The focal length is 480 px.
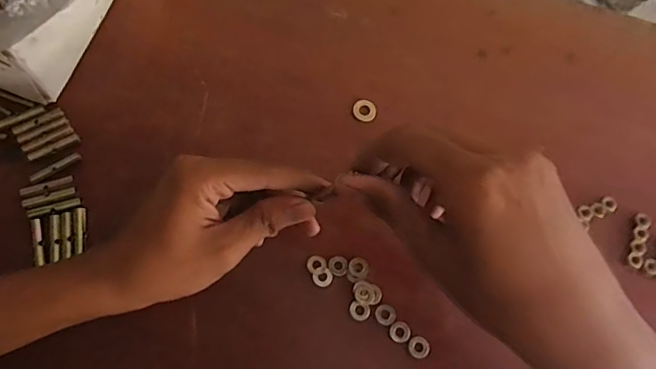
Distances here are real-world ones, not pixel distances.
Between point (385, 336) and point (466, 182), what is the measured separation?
153mm

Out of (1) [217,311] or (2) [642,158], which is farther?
(2) [642,158]

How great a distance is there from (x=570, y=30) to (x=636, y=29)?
0.058 meters

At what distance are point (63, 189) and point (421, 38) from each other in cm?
29.1

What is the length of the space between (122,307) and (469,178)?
197 millimetres

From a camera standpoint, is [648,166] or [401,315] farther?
[648,166]

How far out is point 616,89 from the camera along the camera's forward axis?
40.4cm

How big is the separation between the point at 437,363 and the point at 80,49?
0.330 metres

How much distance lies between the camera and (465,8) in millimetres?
403

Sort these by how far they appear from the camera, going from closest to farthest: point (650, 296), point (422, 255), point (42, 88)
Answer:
point (422, 255)
point (42, 88)
point (650, 296)

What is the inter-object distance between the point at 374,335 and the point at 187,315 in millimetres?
125

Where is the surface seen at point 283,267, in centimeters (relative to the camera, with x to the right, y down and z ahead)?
(-3.2, 5.7, 32.4)

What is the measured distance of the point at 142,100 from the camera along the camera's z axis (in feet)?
1.105

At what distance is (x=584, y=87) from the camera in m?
0.402

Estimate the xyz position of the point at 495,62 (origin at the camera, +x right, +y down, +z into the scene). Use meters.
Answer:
(0.127, -0.095, 0.396)

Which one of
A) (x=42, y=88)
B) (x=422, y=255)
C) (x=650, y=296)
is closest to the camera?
(x=422, y=255)

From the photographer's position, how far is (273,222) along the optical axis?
28.6 centimetres

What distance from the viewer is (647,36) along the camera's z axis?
0.428 metres

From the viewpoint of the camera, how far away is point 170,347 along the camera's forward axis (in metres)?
0.299

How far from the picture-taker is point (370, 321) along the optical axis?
32.8cm

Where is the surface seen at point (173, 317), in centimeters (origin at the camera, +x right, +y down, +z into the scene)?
(-10.2, 8.7, 30.1)

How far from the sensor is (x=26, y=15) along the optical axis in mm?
249
